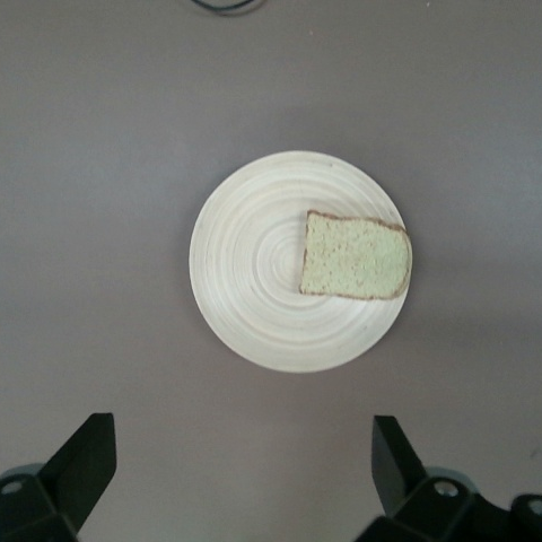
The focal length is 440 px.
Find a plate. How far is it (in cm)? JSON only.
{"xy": [248, 234], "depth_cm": 61.9}
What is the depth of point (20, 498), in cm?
10.0
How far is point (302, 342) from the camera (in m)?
0.625
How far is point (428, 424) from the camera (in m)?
0.652
